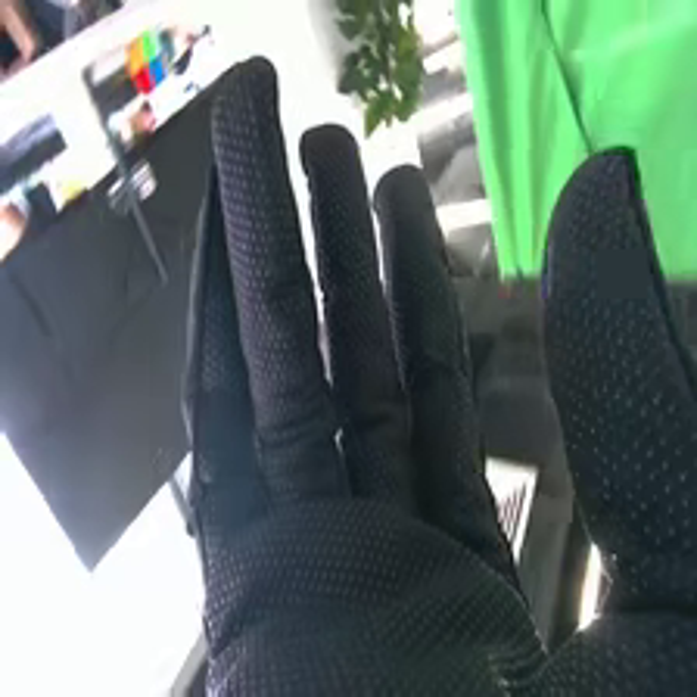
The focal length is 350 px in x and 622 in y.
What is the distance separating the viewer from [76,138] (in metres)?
0.572

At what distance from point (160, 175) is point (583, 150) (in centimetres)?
143.3

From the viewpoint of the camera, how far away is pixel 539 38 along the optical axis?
4.249 ft

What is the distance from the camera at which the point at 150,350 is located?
2.435 ft

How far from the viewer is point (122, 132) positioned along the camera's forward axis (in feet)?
2.050

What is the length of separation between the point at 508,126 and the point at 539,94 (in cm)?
14.4

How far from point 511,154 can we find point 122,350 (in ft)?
4.911

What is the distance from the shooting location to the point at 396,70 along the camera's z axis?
2.425 metres

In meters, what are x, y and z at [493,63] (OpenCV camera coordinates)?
(0.581, -0.654, 1.437)

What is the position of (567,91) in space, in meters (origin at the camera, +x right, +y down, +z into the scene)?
(0.805, -0.533, 1.298)

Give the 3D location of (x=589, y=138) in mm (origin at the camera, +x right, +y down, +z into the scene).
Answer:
(888, -437, 1302)

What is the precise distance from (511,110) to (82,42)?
1.459 meters

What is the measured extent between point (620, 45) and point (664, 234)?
0.408 meters

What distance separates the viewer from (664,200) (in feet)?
3.918

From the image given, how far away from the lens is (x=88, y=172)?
23.49 inches

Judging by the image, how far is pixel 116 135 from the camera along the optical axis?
61.7cm

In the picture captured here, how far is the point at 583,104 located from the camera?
127.6 centimetres
